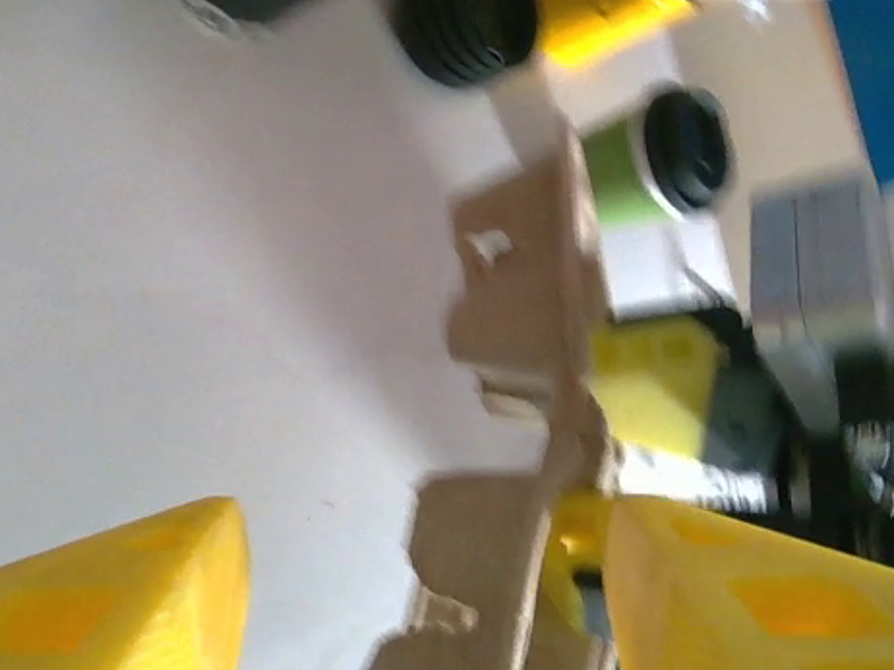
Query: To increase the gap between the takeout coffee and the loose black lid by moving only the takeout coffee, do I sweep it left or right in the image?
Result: right
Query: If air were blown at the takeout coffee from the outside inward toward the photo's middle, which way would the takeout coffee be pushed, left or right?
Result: left
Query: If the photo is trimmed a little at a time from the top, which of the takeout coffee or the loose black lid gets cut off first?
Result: the loose black lid
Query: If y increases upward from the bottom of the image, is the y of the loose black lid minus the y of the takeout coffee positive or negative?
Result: positive
